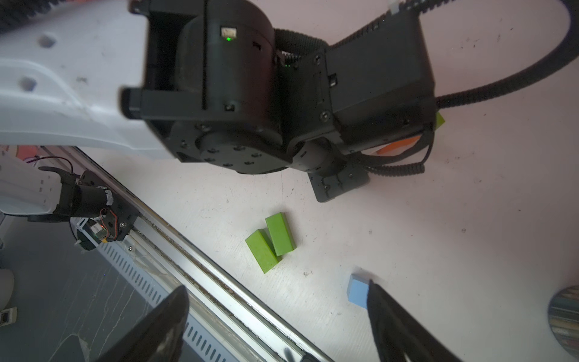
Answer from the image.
How far should the hand move laterally to line up with the light blue block?
Answer: 4.4 inches to the right.
In this image, how far are the gripper's fingertips from the green brick at (x=278, y=228)?
Answer: Roughly 9.5 inches.
Give the along-axis distance from the fingertip plane to the light blue block.
Answer: Roughly 5.4 inches.
